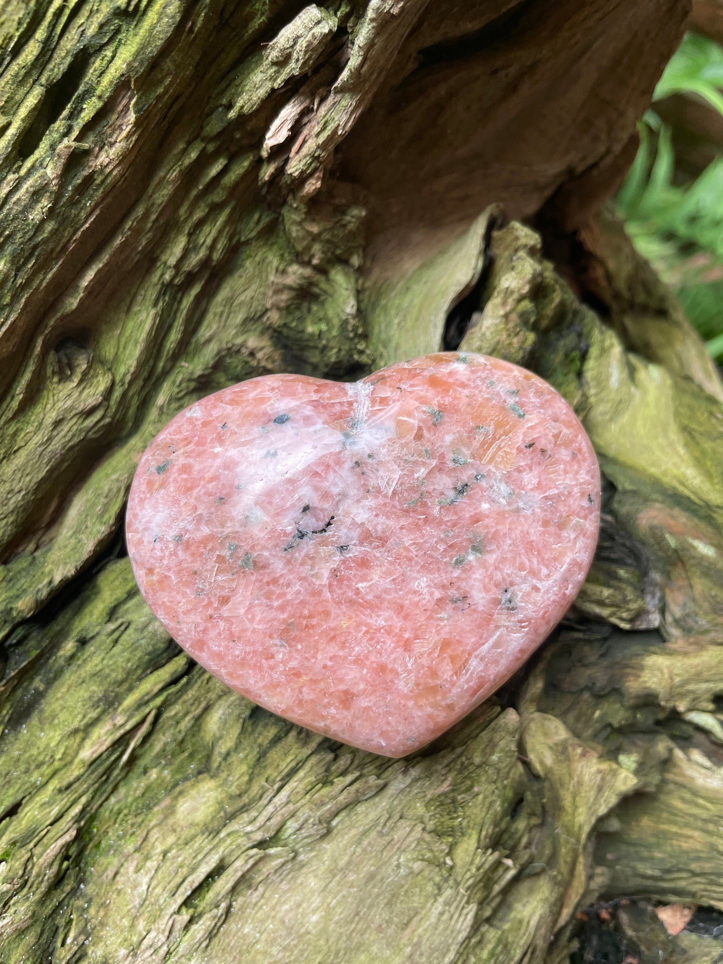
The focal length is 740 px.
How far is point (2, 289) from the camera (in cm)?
11.4
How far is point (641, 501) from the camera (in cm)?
13.8
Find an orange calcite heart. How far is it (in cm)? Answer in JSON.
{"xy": [369, 538], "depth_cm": 11.7}
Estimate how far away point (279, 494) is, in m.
0.117
